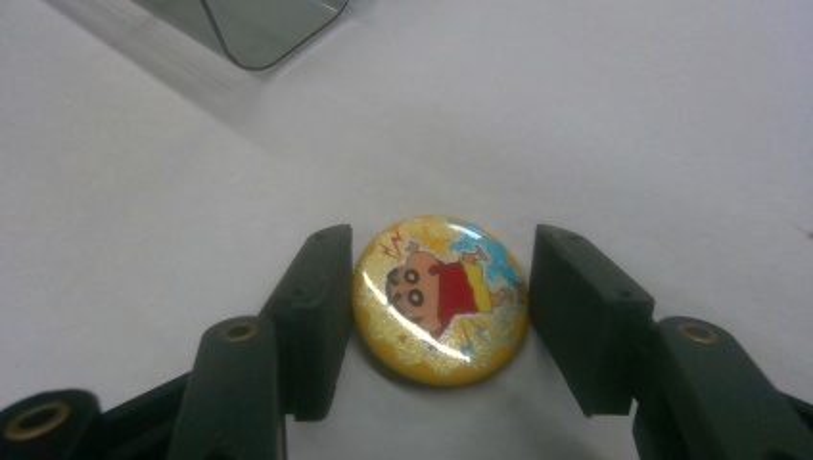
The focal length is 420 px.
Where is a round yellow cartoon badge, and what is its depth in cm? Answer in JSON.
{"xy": [438, 286], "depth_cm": 10.0}
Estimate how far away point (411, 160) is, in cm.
12.9
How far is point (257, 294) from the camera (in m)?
0.109
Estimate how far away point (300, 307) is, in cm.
6.6
